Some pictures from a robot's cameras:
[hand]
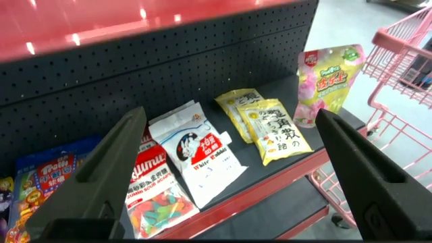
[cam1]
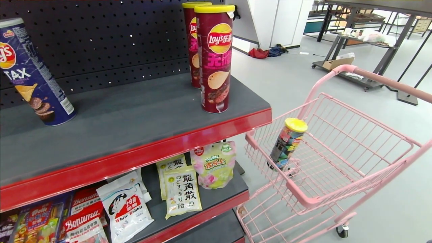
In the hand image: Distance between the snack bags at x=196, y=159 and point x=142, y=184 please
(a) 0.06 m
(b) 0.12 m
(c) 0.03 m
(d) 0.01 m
b

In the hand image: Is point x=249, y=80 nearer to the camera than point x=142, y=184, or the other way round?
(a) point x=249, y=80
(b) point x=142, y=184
b

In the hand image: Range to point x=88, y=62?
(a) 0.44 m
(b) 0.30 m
a

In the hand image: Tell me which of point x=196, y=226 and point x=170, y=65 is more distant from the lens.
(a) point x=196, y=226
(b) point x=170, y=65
b

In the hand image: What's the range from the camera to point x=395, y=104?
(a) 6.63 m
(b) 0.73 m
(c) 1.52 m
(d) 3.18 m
c

